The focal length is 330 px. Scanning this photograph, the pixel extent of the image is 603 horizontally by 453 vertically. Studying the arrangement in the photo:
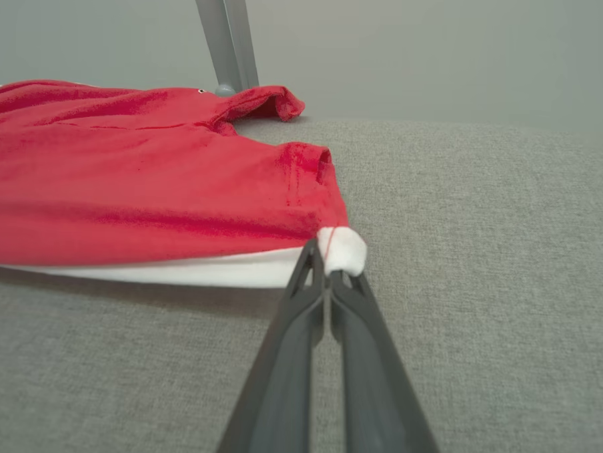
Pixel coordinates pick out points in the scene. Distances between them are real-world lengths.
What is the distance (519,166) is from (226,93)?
49.4 cm

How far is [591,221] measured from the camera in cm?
18.5

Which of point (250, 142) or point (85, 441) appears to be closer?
point (85, 441)

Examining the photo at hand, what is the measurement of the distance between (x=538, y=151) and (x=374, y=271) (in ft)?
0.570

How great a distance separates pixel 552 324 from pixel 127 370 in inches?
7.54

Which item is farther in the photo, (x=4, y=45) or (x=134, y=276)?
(x=4, y=45)

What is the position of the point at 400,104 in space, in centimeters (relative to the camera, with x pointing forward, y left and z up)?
(53.4, -16.5, 20.2)

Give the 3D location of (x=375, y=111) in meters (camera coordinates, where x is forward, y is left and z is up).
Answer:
(0.551, -0.126, 0.196)

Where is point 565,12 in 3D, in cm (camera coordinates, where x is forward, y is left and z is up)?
(39.0, -34.1, 27.7)

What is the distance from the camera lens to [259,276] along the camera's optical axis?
144mm

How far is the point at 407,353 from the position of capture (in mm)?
142

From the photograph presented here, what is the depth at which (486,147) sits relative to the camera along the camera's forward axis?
0.240m

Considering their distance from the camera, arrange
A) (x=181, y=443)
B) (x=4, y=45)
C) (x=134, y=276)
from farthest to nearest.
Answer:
(x=4, y=45), (x=134, y=276), (x=181, y=443)

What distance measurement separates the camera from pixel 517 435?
121 mm

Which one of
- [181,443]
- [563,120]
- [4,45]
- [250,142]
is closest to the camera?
[181,443]

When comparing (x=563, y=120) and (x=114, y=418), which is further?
(x=563, y=120)

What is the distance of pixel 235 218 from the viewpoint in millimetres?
160

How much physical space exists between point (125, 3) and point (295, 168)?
499 millimetres

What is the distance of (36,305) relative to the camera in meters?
0.164

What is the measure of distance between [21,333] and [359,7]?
49.6cm

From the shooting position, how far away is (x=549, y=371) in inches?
5.28

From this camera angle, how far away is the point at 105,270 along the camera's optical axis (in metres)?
0.163

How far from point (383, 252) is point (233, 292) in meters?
0.080
